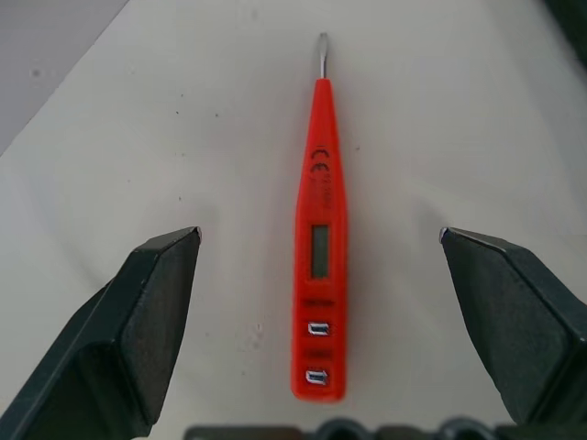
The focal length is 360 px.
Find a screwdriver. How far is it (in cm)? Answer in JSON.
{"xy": [318, 338], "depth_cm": 11.0}
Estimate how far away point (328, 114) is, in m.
0.123
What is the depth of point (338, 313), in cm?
11.0
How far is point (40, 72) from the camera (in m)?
0.161
